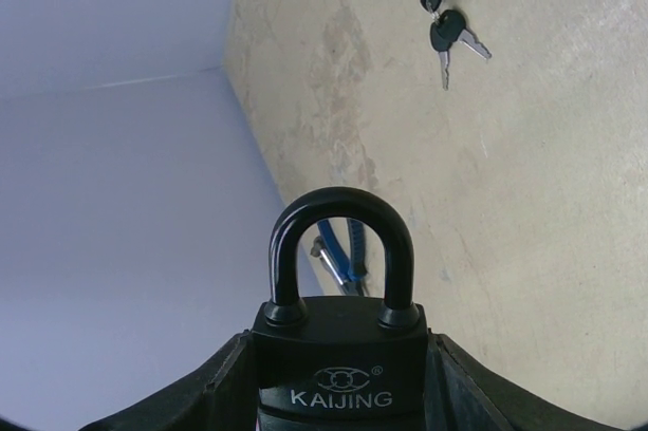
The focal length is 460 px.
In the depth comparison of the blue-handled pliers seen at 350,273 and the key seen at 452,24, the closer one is the key.
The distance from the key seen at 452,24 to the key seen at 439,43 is 0.8 inches.
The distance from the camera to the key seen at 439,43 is 14.8 inches.
